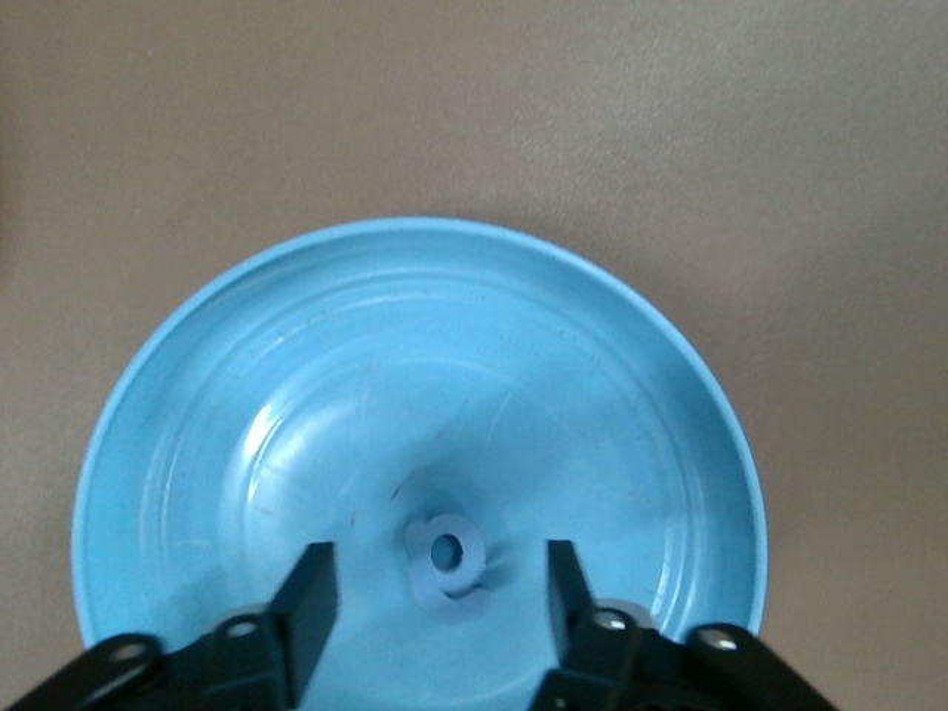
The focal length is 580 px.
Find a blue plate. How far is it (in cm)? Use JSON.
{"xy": [433, 396], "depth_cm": 17.7}
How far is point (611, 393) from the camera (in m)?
0.17
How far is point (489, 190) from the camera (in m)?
0.18
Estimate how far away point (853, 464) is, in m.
0.19
